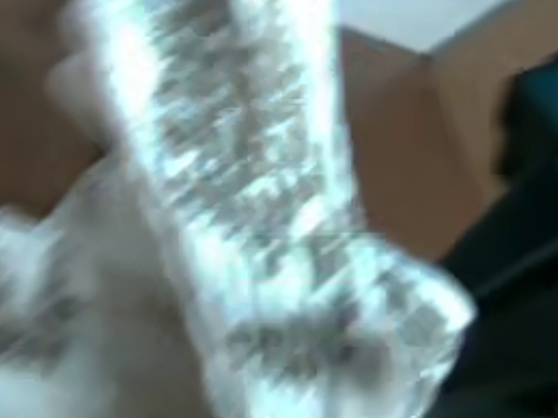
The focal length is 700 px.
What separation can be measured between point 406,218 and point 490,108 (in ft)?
0.96

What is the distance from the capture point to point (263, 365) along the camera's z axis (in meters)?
0.11

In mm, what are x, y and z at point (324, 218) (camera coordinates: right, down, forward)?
(8, 2, 126)

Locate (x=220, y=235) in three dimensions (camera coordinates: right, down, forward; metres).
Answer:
(-0.010, 0.004, 0.118)

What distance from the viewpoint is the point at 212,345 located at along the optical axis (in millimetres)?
110

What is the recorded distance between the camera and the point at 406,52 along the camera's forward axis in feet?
3.35

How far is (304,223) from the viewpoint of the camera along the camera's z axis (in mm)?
125

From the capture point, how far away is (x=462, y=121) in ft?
3.35

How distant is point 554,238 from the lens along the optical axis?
0.14 m

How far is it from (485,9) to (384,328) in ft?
3.15

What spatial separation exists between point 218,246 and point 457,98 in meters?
0.96

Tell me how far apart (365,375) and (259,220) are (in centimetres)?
3.3

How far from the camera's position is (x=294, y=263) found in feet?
0.41

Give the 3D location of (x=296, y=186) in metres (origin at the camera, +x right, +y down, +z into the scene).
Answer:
(0.003, -0.004, 0.126)

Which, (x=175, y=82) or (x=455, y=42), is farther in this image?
(x=455, y=42)

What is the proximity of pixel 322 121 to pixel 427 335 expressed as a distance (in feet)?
0.14

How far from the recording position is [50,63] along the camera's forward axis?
0.50m

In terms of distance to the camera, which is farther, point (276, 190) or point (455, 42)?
point (455, 42)

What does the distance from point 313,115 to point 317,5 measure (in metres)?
0.02

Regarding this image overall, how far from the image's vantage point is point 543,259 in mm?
139
